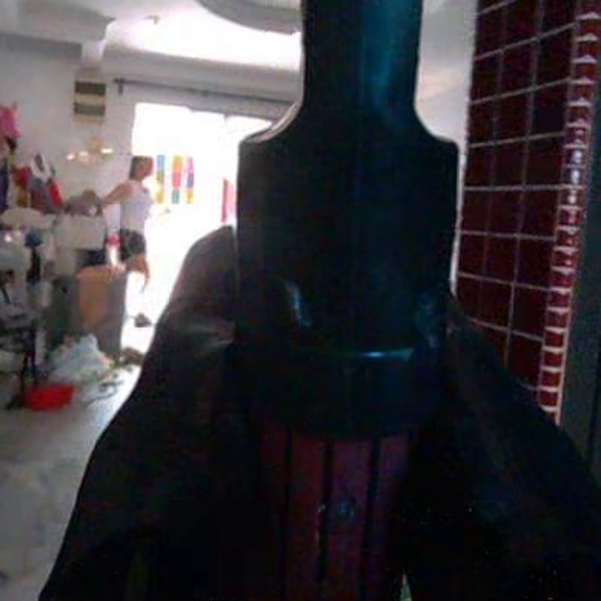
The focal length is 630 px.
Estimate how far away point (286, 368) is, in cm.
6.3
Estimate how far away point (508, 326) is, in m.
0.678
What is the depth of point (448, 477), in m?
0.062
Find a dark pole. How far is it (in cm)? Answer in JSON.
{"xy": [314, 343], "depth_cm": 6.1}
